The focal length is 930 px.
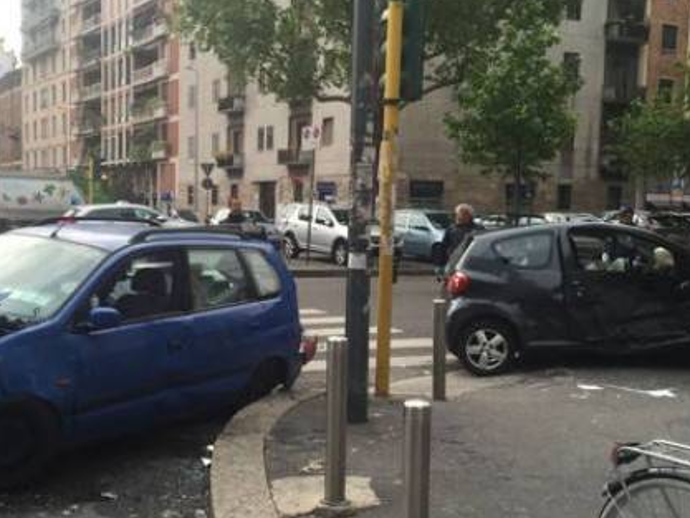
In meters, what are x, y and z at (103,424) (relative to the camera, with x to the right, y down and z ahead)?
(-1.45, 1.00, 5.48)

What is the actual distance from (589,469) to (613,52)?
4667 centimetres

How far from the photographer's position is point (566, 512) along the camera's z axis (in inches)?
185

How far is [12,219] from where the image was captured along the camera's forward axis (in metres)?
38.5

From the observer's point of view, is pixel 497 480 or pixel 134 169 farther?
pixel 134 169

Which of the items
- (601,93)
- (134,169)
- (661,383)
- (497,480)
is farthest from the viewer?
(134,169)

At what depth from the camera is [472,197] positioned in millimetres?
42963

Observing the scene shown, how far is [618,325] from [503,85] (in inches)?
845

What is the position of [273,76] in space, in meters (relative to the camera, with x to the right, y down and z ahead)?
(-2.18, -5.55, 28.35)

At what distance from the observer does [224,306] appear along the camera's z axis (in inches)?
256

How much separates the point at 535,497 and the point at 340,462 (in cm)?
108

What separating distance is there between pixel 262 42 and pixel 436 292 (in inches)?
510

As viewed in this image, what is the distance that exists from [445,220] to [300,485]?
73.2 feet

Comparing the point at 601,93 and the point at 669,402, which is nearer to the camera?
the point at 669,402

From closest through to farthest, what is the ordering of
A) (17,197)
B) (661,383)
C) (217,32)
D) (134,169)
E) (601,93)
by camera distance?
(661,383), (217,32), (17,197), (601,93), (134,169)

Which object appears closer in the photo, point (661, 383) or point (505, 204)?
point (661, 383)

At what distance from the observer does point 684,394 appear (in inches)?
310

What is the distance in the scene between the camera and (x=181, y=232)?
6384mm

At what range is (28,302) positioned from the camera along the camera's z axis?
5.41 meters

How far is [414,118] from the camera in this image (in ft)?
134

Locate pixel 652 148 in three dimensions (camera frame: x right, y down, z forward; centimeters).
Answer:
(1285, -464, 4003)

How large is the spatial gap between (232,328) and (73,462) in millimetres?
1444

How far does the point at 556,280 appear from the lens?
898 centimetres
